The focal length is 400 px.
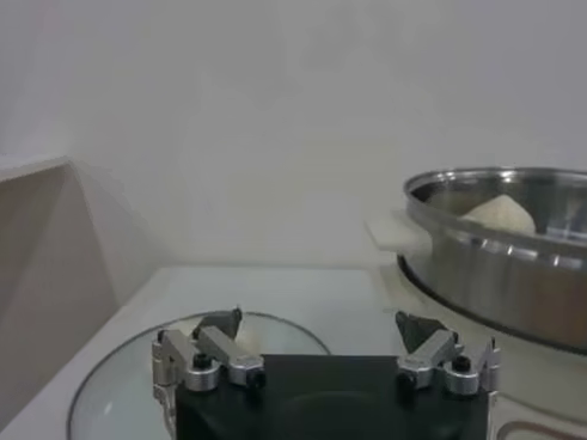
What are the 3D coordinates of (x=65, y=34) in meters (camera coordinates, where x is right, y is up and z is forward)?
(-0.373, 0.303, 0.654)

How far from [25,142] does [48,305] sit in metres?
0.319

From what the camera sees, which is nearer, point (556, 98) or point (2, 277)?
point (556, 98)

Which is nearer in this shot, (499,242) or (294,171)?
(499,242)

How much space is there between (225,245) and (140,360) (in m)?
0.280

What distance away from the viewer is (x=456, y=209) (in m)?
0.445

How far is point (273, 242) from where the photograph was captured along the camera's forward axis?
0.713 m

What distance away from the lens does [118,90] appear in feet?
2.195

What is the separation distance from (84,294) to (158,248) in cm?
19.0

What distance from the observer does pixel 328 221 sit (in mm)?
693

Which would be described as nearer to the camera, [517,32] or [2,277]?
[517,32]

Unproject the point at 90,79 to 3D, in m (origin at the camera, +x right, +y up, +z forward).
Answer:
(-0.340, 0.235, 0.669)

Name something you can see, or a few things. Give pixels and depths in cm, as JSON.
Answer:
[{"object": "steamer", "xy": [543, 256], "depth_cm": 24.3}]

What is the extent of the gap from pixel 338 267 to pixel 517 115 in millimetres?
384

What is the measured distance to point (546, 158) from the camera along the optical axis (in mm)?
631

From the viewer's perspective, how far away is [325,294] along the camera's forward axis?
620mm

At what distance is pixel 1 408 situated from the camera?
873 mm

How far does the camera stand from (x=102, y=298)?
30.61 inches
